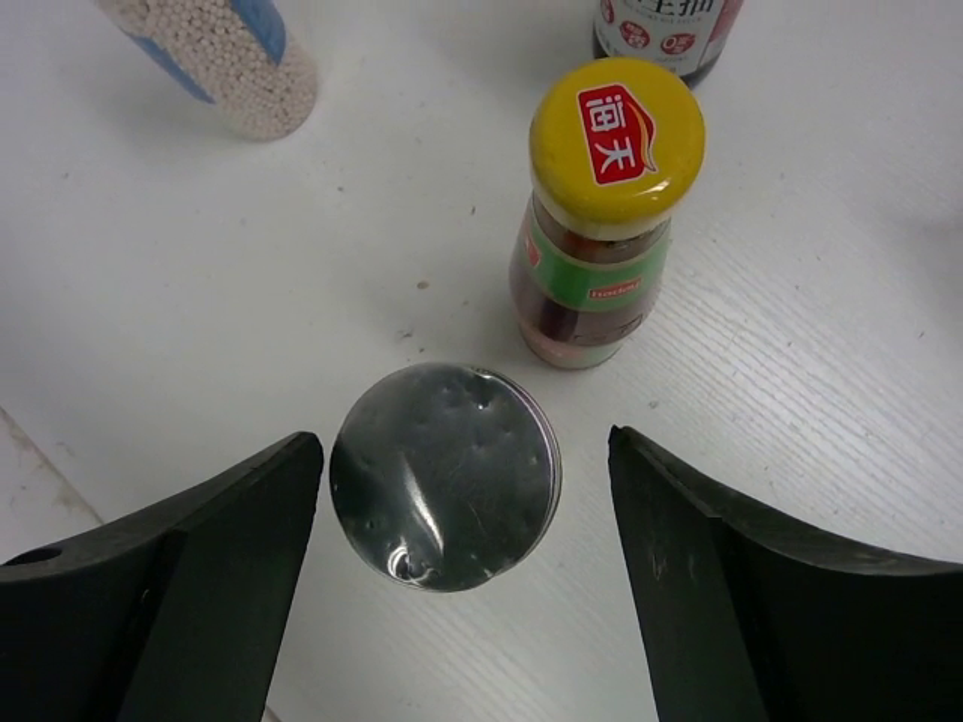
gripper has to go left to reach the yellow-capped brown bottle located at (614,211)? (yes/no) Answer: no
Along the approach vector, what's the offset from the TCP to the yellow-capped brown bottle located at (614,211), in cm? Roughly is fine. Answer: 1 cm
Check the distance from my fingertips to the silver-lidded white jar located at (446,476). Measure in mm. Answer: 15 mm
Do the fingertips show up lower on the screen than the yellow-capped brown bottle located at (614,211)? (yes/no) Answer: yes
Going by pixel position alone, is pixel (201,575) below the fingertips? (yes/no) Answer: yes
